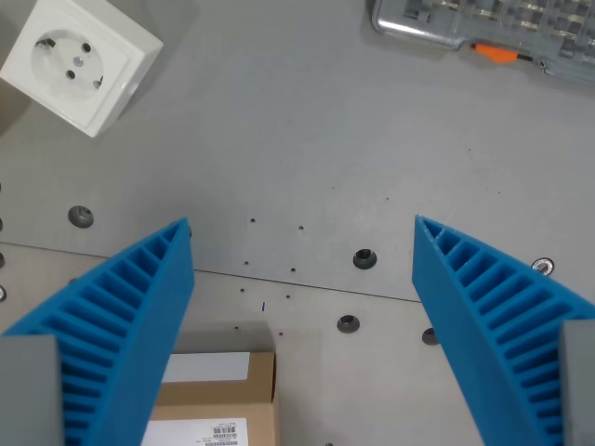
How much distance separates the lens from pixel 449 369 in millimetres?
474

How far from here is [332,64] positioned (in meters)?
0.364

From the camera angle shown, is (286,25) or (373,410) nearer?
(286,25)

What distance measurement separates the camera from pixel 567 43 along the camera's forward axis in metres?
0.342

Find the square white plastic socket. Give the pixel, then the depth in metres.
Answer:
(79, 60), 0.331 metres

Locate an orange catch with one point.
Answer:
(497, 54)

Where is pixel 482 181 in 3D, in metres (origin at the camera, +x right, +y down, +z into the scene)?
(0.129, -0.033, 0.400)

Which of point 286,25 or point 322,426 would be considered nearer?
point 286,25

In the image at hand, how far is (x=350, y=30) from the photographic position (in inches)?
13.96

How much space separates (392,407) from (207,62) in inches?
12.73

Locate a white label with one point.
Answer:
(216, 368)

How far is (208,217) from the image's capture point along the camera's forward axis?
410 millimetres

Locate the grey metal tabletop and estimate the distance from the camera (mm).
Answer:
(307, 130), 383 mm

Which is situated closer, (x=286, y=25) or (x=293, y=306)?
(x=286, y=25)

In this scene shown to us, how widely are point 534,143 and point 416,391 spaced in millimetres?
228

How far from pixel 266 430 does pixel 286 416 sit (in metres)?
0.080

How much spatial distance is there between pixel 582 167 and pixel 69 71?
342mm

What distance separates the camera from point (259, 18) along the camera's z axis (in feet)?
1.152

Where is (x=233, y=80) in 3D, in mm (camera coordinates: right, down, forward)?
(-44, -97, 368)

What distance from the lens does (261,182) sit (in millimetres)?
399

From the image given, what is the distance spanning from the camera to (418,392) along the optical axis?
1.587 ft
